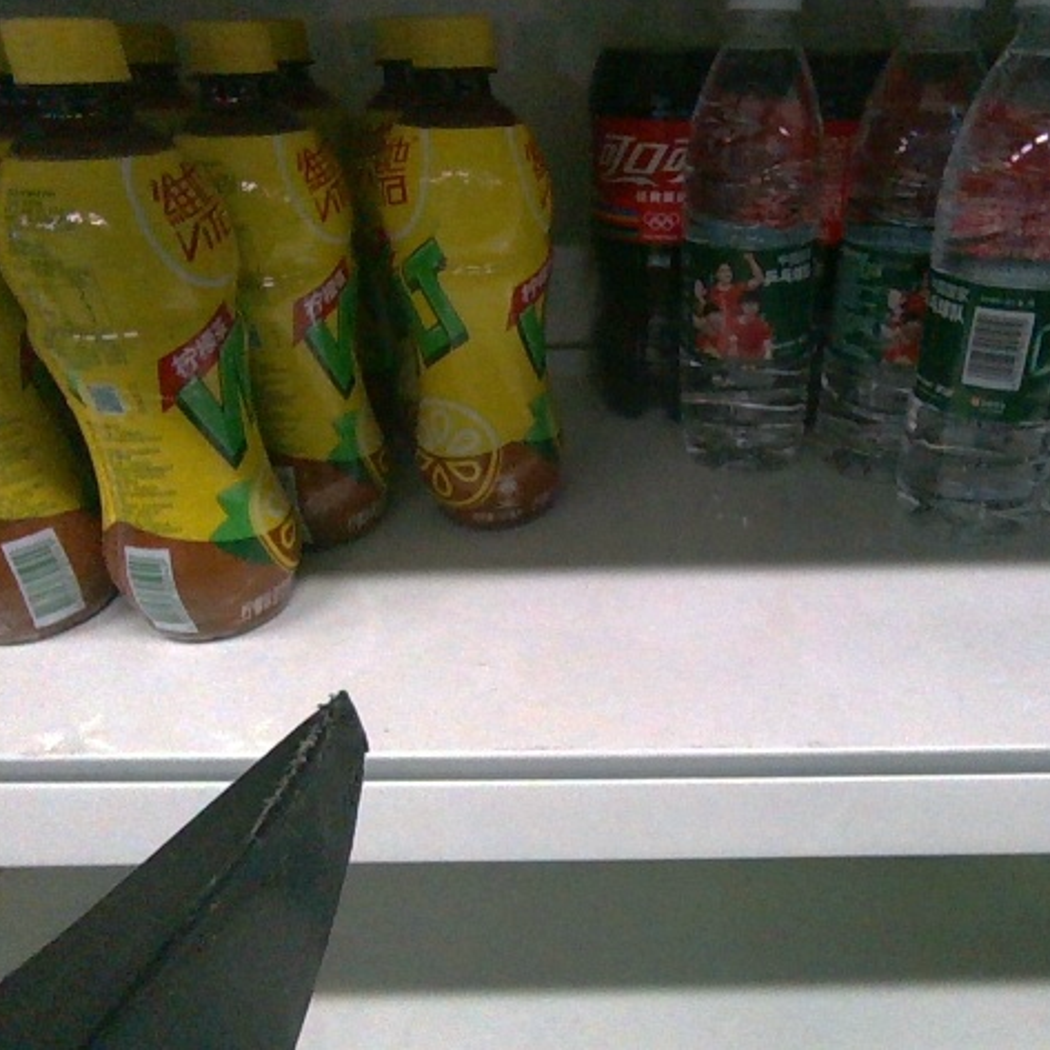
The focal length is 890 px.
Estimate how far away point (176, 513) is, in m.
0.30
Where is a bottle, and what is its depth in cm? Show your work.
Location: (114, 238)
Endpoints: (41, 356), (233, 287)
Size in the image = √((233 − 41)² + (356 − 287)²) = 204 px
True size ≈ 6.1 cm
Depth = focal length × true size ÷ size in the image = 890 × 6.1 ÷ 204 = 26.6 cm
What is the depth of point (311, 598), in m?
0.36
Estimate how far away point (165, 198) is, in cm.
26.4
